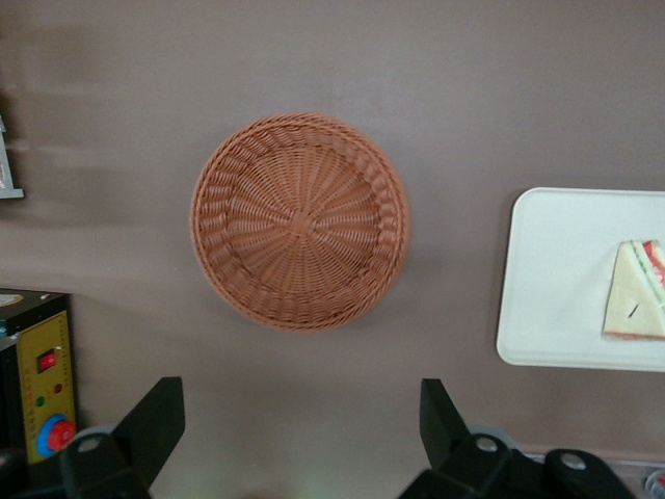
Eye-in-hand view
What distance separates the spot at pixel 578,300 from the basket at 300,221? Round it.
Approximately 0.42 m
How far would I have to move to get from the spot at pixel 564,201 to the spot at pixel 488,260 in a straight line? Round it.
Approximately 0.13 m
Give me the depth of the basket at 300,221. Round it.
Approximately 0.57 m
